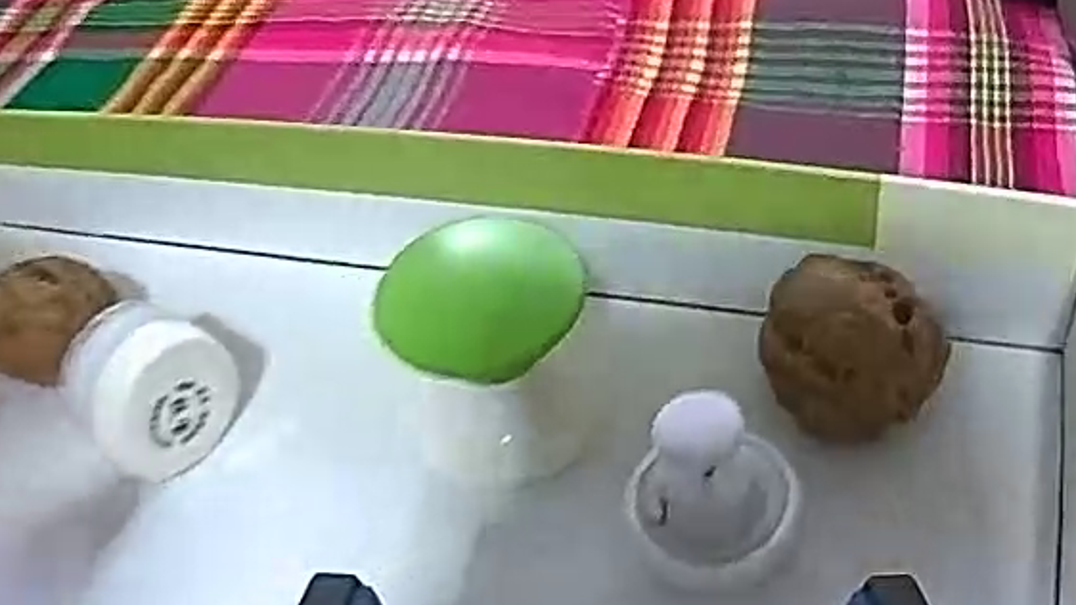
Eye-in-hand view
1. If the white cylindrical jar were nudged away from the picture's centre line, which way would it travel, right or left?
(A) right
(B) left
(B)
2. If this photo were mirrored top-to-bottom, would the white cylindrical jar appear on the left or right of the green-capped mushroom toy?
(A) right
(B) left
(B)
